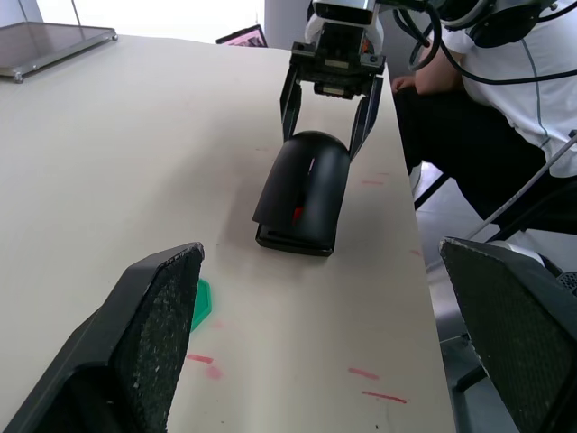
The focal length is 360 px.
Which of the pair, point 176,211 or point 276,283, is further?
point 176,211

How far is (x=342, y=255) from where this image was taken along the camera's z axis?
0.267m

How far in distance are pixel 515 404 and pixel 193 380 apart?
0.157m

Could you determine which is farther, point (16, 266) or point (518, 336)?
point (16, 266)

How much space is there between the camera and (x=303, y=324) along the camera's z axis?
216 millimetres

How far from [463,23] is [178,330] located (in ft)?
1.322

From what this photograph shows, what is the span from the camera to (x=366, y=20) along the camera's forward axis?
0.248m

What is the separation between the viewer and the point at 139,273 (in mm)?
73

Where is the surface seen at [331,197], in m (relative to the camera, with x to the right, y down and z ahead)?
(0.031, -0.013, 0.262)

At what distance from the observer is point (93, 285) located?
0.235m

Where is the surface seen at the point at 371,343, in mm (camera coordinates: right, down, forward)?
(48, 75, 207)

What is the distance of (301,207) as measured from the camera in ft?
0.827

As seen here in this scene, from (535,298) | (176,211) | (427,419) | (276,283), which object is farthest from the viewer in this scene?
(176,211)

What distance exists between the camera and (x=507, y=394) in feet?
0.243

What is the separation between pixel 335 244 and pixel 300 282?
0.049 meters

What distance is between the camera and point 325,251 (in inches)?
10.10

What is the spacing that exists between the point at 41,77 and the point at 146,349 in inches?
26.37

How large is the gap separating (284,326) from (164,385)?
0.479 feet

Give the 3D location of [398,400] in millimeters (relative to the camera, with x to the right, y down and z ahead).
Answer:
(56, 95, 180)

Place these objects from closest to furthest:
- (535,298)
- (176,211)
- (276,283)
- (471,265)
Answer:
(535,298), (471,265), (276,283), (176,211)

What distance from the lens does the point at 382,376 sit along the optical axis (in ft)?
0.626

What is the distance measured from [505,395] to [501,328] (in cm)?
1.4

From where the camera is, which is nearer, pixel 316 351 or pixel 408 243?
pixel 316 351
